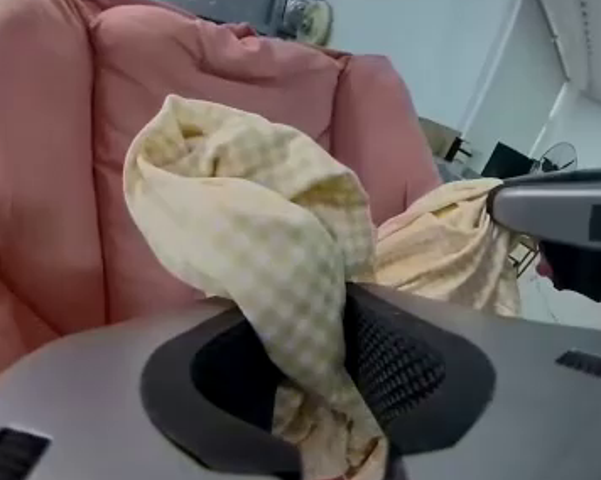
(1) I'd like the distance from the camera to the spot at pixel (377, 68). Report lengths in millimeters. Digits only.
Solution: 390
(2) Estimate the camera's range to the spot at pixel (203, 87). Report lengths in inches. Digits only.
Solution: 9.6
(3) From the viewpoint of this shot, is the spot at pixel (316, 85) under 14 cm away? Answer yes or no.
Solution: no
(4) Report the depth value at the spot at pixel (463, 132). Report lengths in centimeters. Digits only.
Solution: 155.4
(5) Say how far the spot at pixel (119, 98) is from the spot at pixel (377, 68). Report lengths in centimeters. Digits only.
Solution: 42.6
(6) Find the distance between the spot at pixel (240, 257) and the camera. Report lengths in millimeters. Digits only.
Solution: 82
